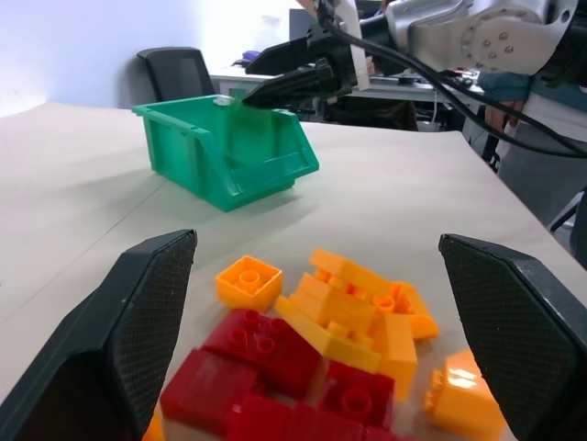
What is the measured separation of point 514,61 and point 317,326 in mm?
261

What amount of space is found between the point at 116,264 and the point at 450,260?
82mm

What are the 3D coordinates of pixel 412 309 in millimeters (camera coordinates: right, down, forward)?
(69, 51, 211)

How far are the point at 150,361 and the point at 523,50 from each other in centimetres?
32.5

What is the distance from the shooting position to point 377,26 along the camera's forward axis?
0.961 feet

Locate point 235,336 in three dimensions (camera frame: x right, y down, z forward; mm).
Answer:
(-30, 59, 185)

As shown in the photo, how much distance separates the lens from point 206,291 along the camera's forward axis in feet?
0.80

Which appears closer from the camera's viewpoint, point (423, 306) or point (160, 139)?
point (423, 306)

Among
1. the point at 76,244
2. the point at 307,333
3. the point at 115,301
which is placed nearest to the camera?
the point at 115,301

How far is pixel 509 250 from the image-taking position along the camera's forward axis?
8.0cm

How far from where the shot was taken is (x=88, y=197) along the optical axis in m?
0.37

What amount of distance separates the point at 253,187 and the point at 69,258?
0.17 metres

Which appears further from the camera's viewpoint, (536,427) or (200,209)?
(200,209)

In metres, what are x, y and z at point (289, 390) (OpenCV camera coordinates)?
(-0.002, 0.080, 0.170)

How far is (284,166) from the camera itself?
0.39m

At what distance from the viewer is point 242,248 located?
0.986 feet

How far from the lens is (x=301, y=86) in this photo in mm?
314

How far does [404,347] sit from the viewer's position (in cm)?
17.3

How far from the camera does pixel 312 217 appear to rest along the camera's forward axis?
0.35 meters

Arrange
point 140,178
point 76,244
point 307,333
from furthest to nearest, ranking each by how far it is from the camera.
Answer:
point 140,178 > point 76,244 > point 307,333

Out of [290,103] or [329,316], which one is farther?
[290,103]

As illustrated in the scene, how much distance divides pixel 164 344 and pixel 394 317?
0.14 metres
